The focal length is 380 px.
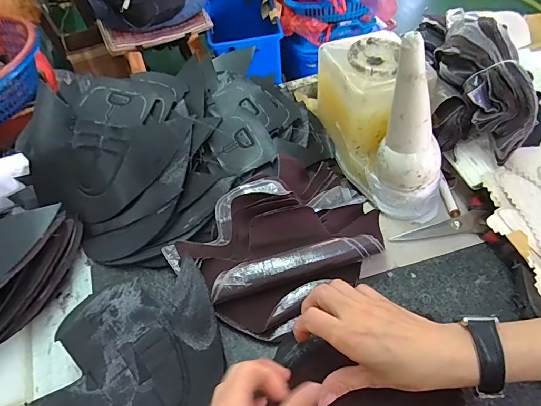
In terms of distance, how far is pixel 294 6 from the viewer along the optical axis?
141.8cm

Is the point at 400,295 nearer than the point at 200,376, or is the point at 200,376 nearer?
the point at 200,376

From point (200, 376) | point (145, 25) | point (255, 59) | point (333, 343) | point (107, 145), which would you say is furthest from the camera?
point (255, 59)

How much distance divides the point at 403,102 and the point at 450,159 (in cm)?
12.4

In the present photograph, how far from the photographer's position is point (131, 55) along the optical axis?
1.296 m

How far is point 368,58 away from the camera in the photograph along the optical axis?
43.7cm

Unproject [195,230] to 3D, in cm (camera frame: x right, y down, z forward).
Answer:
(-8.2, 3.2, 42.5)

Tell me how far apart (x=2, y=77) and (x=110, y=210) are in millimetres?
841

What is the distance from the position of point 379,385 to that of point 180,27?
1.252 m

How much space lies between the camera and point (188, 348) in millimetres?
349

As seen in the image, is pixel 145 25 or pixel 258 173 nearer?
pixel 258 173

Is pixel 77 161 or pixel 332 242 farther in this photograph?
pixel 77 161

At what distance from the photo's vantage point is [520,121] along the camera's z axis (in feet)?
1.195

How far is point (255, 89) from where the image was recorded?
1.640ft

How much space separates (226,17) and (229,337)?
1428 millimetres

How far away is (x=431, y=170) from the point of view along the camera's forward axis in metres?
0.385

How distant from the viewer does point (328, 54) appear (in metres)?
0.450

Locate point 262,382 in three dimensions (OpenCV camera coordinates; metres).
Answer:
(-0.005, 0.134, 0.273)

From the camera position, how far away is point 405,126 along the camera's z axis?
360 mm

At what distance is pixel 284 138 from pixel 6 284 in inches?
13.14

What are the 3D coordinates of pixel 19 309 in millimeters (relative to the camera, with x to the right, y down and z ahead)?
(-253, 109, 398)

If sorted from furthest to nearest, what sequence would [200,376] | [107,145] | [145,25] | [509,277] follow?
[145,25] > [107,145] > [509,277] > [200,376]

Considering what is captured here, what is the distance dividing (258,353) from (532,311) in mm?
259
